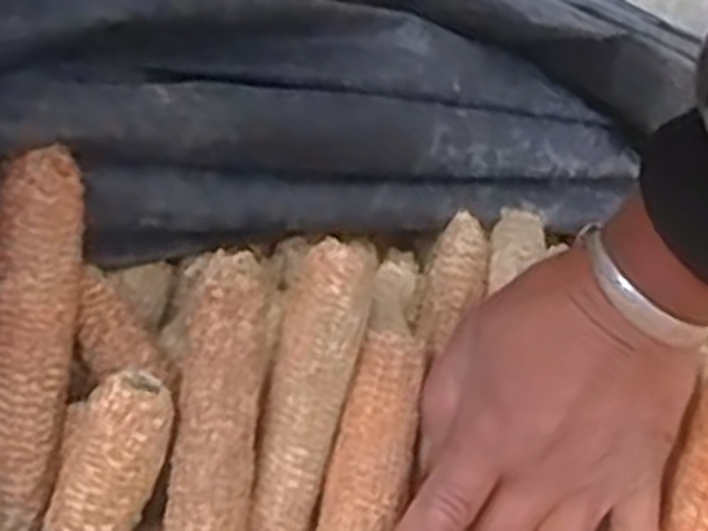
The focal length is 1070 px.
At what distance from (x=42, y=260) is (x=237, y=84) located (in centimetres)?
10.3

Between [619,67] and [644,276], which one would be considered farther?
[619,67]

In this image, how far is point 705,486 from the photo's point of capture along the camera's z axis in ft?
1.29

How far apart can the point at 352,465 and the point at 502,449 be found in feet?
0.19

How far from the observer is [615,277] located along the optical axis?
0.38 m

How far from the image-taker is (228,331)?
384 mm

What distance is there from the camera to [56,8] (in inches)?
15.18

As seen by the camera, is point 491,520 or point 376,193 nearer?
point 491,520

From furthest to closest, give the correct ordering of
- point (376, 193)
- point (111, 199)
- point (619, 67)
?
point (619, 67) > point (376, 193) > point (111, 199)

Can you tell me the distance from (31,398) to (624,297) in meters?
0.21

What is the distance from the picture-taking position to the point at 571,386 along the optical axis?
0.38 metres

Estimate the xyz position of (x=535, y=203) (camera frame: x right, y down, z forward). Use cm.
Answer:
(9.3, -3.2, 54.7)

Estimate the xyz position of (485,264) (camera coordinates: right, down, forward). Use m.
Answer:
(0.055, 0.000, 0.447)

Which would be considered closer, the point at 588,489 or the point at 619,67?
the point at 588,489

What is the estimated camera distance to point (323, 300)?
39.3 centimetres

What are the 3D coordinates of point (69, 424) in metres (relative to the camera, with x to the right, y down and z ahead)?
(-0.105, 0.060, 0.403)

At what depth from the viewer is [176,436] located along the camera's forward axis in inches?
15.18

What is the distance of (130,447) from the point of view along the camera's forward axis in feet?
1.22

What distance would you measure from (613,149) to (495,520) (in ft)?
0.90

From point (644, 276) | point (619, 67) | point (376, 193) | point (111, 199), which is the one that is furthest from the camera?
point (619, 67)

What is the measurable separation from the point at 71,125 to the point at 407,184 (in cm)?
16.3

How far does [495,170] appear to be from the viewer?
1.713ft

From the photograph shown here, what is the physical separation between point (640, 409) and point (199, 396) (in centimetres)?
16.0
